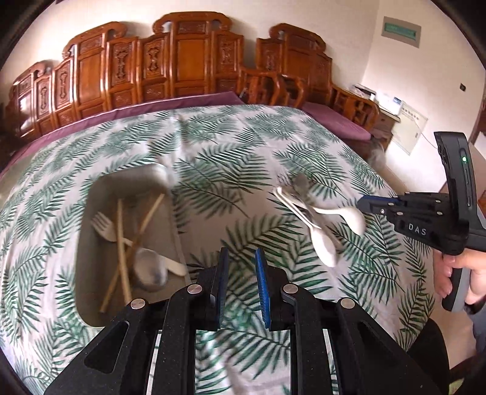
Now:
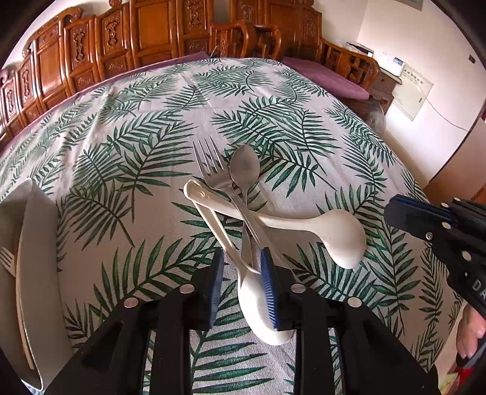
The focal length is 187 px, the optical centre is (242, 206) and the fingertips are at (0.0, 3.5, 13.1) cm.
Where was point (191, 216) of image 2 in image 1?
[279, 205]
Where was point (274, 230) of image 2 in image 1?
[321, 214]
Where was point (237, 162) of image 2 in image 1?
[298, 181]
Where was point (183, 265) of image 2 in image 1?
[280, 227]
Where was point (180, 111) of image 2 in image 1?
[250, 147]
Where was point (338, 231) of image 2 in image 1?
[352, 216]
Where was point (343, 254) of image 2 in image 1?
[355, 227]
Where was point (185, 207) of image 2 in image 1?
[274, 201]
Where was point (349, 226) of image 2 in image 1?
[356, 213]
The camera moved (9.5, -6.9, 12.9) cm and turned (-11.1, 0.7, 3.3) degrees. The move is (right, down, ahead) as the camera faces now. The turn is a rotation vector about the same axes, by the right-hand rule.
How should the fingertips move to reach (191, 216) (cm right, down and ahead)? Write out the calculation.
In image 1: (279, 205)
Lens distortion: small
With the camera's turn undone = (279, 205) rotated by (11.1, -0.7, -3.3) degrees = (276, 166)
Shift in x = 276 - 191 = 85 px
Pixels from centre = 276 - 242 = 34 px
Depth = (focal length × move right - pixels from centre × move ahead) / shift = (187 × 9.5 - 34 × 12.9) / 85 = (1776.5 - 438.6) / 85 = 1337.9 / 85 = 15.7 cm
Right of the camera = (x - centre x) × depth / focal length = (191 - 242) × 15.7 / 187 = -4.3 cm
Down from the camera = (y - centre y) × depth / focal length = (216 - 206) × 15.7 / 187 = 0.8 cm
Offset = (right, down, depth) - fingertips = (-4.3, 0.8, 15.7) - (0.0, 3.5, 13.1) = (-4.3, -2.7, 2.6) cm
Between the fingers? no
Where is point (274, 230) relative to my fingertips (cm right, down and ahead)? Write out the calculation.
In image 1: (321, 214)
Lens distortion: small
With the camera's turn undone = (321, 214) rotated by (11.1, -0.7, -3.3) degrees = (319, 173)
Shift in y = 173 - 230 = -57 px
Pixels from centre = 173 - 206 = -33 px
Depth = (focal length × move down - pixels from centre × move ahead) / shift = (187 × (-6.9) - (-33) × 12.9) / (-57) = (-1290.3 - (-425.7)) / (-57) = -864.6 / (-57) = 15.2 cm
Right of the camera = (x - centre x) × depth / focal length = (274 - 242) × 15.2 / 187 = 2.6 cm
Down from the camera = (y - centre y) × depth / focal length = (230 - 206) × 15.2 / 187 = 2.0 cm
Offset = (right, down, depth) - fingertips = (2.6, 2.0, 15.2) - (0.0, 3.5, 13.1) = (2.6, -1.5, 2.1) cm
Between the fingers? no
